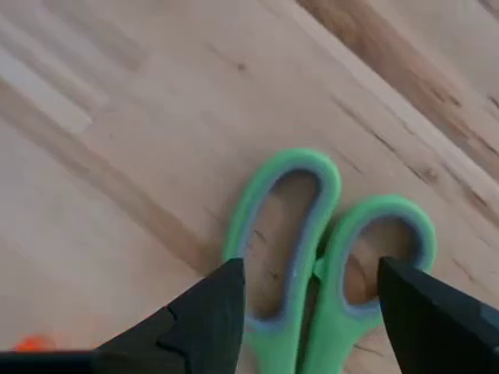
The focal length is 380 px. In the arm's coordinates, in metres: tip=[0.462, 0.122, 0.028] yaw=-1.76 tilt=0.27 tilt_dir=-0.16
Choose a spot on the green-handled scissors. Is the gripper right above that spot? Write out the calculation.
Green-handled scissors: pixel (304, 283)
Spot straight below the gripper: (311, 255)
Error right in the image ≈ -0.002 m
Error up in the image ≈ -0.010 m
Image right, in the arm's axes = (cos(yaw), sin(yaw)) = (cos(-1.76), sin(-1.76)) = (-0.188, -0.982)
Image up, in the arm's axes = (-sin(yaw), cos(yaw)) = (0.982, -0.188)
Move = error right · image right + error up · image up = -0.002 · (-0.188, -0.982) + (-0.010) · (0.982, -0.188) = (-0.009, 0.004) m
Target = tip + move = (0.462, 0.122) + (-0.009, 0.004) = (0.453, 0.126) m
Length of the move = √((-0.009)² + 0.004²) = 0.010 m
Lined up (within 0.02 m)? 0.010 < 0.02, so yes
